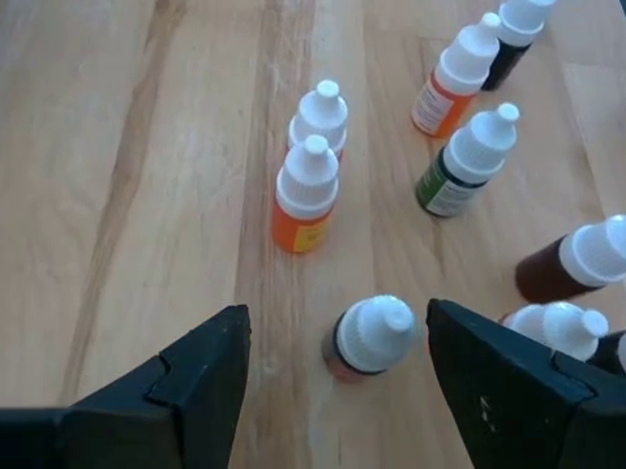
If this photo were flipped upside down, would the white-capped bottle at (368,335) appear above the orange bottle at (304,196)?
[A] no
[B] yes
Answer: [B]
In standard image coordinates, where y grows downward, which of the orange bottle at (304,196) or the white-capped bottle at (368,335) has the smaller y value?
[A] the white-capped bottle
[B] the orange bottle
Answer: [B]
